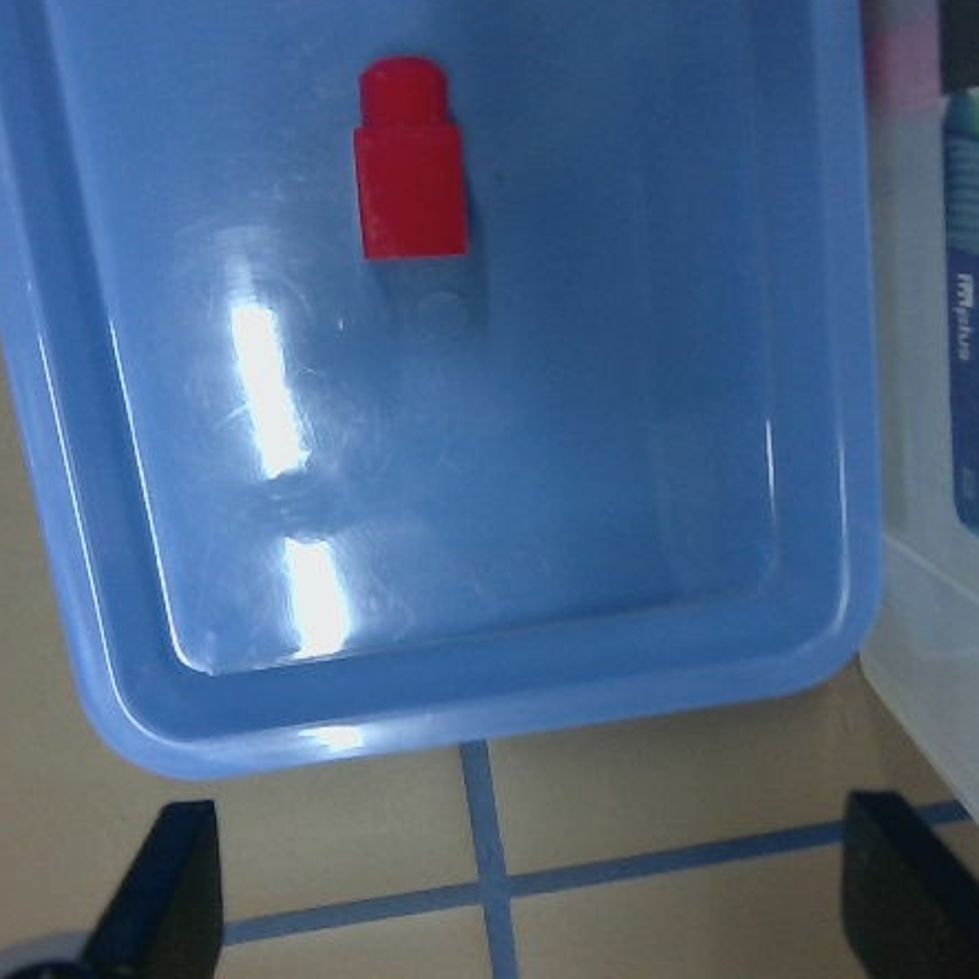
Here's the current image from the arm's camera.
Q: Before approaching the red block, how far must I move horizontally and vertically to be lined up? (in centimeters)
A: left 2.5 cm and up 13.2 cm
Q: Determine the axial distance between the fingertips and the red block. (in centimeters)
A: 14.9 cm
